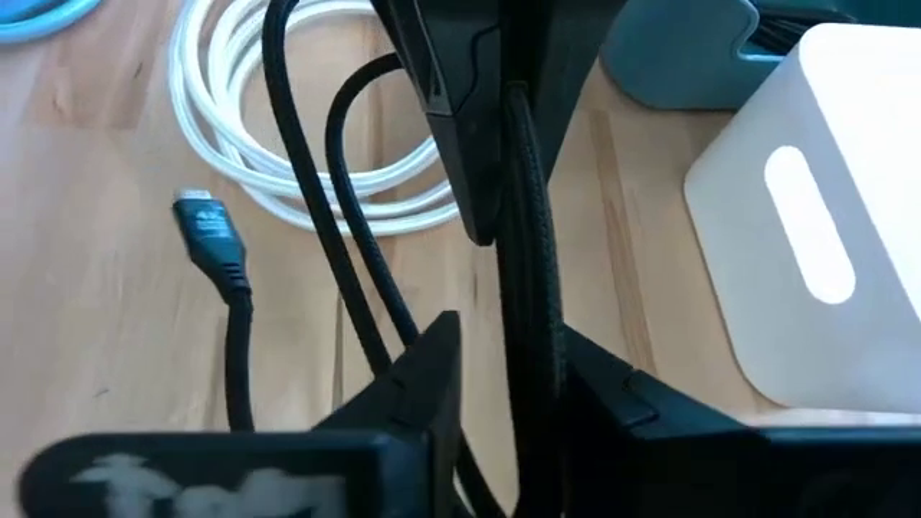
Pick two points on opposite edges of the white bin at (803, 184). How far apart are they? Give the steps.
Real span ≈ 13.5 cm
Opposite edges: (802, 39), (802, 406)
Span in the image = 406 - 39 = 367 px
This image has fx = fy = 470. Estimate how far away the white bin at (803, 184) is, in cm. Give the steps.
Depth = focal length · real span / span in the image = 470 · 13.5 / 367 = 17.3 cm
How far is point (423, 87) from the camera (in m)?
0.108
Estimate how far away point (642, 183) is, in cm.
23.3
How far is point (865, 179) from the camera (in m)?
0.144
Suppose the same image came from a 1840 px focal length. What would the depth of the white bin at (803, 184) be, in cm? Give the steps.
Depth = focal length · real span / span in the image = 1840 · 13.5 / 367 = 67.7 cm
